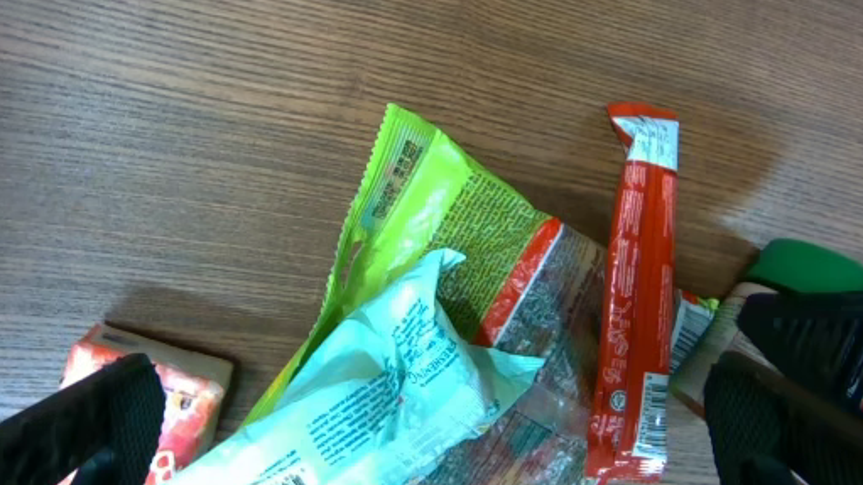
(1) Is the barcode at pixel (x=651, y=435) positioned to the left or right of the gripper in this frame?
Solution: right
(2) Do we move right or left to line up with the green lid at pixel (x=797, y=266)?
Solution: right
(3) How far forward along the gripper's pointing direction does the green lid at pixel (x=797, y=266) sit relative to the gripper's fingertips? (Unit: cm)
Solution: 11
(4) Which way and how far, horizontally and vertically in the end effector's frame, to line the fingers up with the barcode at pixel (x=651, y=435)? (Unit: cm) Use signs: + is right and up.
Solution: 8, -10
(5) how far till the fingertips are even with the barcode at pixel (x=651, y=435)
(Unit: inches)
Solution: 3
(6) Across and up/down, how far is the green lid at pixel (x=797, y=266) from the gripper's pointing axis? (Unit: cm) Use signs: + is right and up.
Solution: 15, -5
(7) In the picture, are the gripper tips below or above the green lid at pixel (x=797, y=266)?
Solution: below
